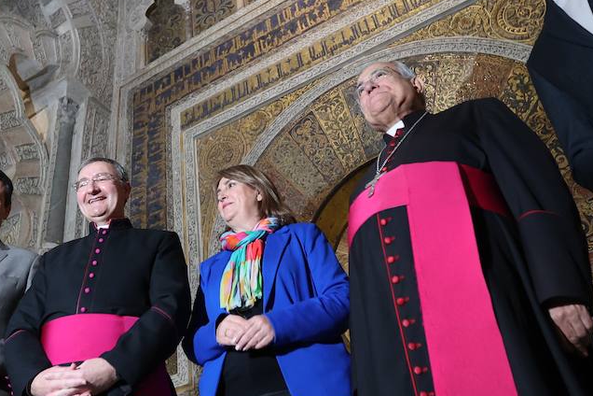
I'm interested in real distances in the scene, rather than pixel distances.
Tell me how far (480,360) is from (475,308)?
0.36 ft

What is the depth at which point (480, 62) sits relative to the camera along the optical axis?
3556 millimetres

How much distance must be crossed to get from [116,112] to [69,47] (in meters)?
0.76

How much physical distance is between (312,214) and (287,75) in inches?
45.9

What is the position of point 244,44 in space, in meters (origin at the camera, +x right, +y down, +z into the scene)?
(-0.43, -1.25, 4.87)

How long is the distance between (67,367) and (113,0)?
522 centimetres

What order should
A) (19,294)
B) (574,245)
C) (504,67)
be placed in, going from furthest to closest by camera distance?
(504,67) → (19,294) → (574,245)

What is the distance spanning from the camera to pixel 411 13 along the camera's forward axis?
400 centimetres

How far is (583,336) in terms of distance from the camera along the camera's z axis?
4.34 feet

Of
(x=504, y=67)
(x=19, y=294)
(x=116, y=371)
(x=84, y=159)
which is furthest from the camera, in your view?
(x=84, y=159)

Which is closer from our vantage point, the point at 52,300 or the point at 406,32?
the point at 52,300

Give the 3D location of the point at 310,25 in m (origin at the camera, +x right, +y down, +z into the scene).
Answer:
(0.10, -1.28, 4.50)

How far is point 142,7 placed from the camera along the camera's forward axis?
5901mm

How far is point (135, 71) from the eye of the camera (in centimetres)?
549

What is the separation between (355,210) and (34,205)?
3482 mm

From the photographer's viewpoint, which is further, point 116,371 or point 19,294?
point 19,294

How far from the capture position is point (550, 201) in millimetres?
1452

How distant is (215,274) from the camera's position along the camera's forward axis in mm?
2041

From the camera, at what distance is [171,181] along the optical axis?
178 inches

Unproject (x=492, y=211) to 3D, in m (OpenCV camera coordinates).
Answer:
(0.48, 0.03, 1.56)

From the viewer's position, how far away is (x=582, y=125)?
5.14 ft

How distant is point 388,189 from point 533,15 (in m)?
2.36

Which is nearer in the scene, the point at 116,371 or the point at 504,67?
the point at 116,371
